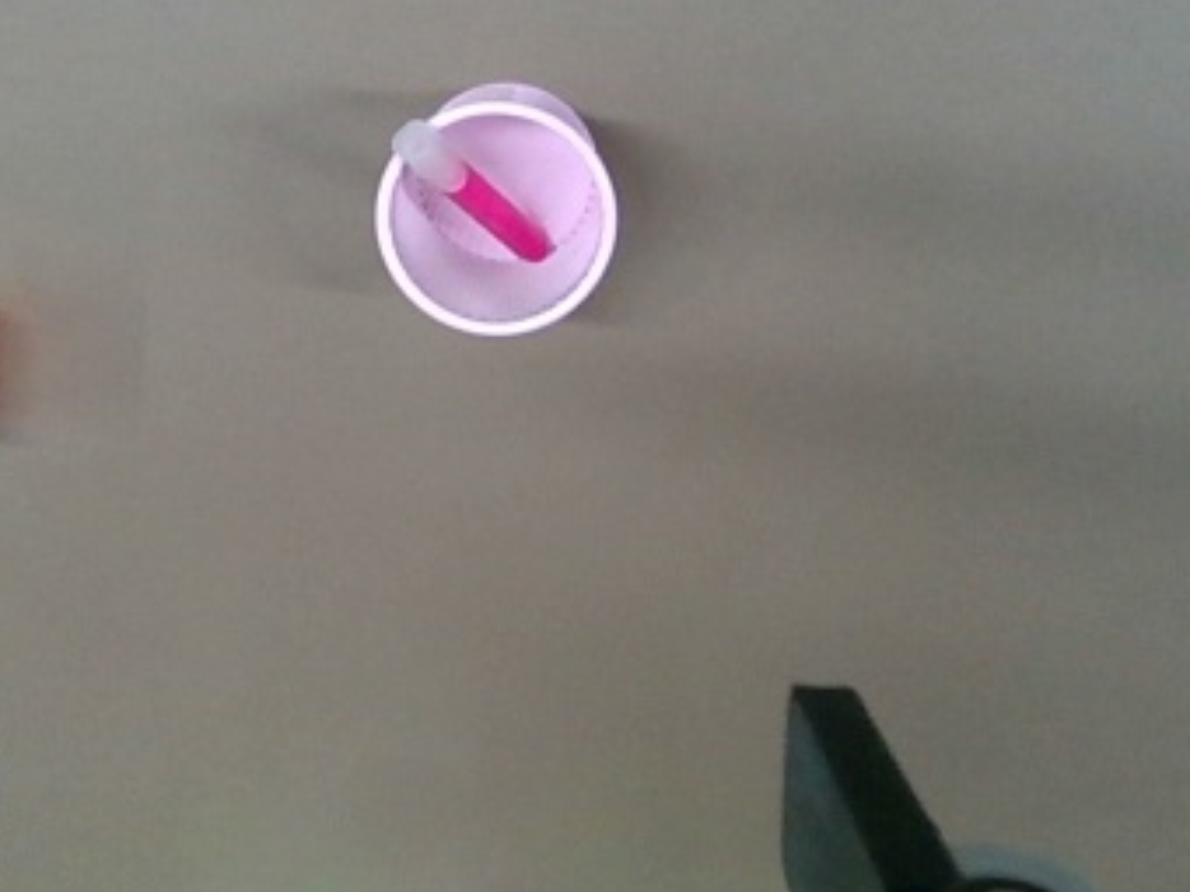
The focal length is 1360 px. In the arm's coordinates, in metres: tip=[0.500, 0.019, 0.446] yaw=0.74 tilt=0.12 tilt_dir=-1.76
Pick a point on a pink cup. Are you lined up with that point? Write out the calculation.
Pink cup: at (551, 309)
Spot straight below the gripper: (541, 242)
Offset right in the picture ~ 0.006 m
Offset up in the picture ~ -0.014 m
Picture right, in the arm's axes = (cos(yaw), sin(yaw)) = (cos(0.74), sin(0.74)) = (0.738, 0.674)
Picture up, in the arm's axes = (-sin(yaw), cos(yaw)) = (-0.674, 0.738)
Move = offset right * picture right + offset up * picture up = 0.006 * (0.738, 0.674) + (-0.014) * (-0.674, 0.738) = (0.014, -0.006) m
New position = tip + move = (0.500, 0.019) + (0.014, -0.006) = (0.514, 0.013) m
Length of the move = sqrt(0.014**2 + (-0.006)**2) = 0.015 m
Lined up (within 0.02 m)? 0.015 < 0.02, so yes
